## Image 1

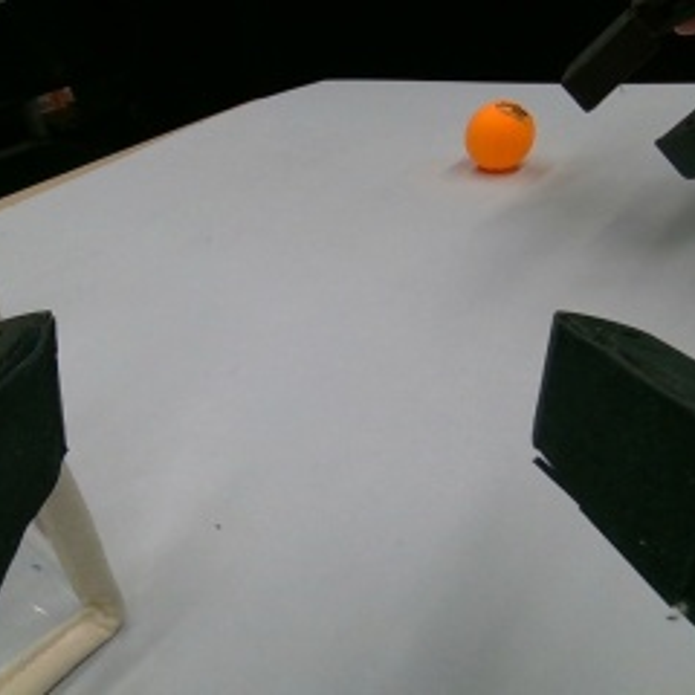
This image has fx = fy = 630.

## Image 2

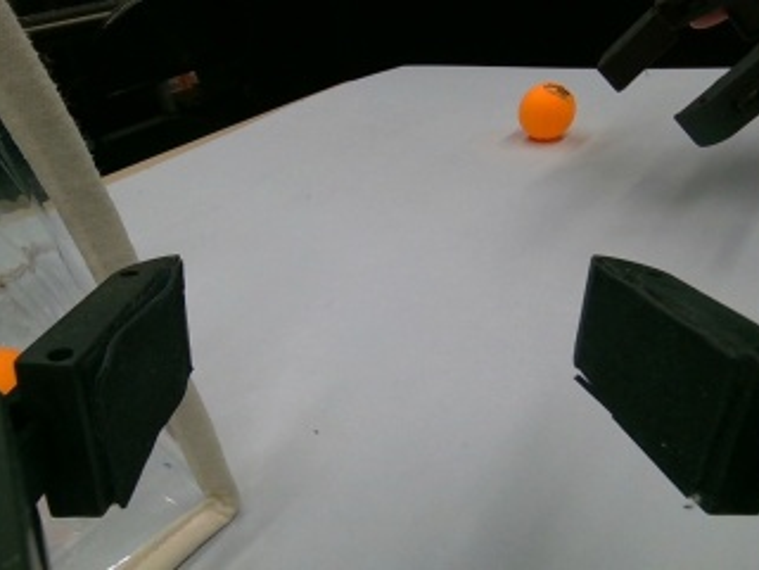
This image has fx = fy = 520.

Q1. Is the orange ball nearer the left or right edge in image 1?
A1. right

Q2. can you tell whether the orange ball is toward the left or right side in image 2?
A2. right

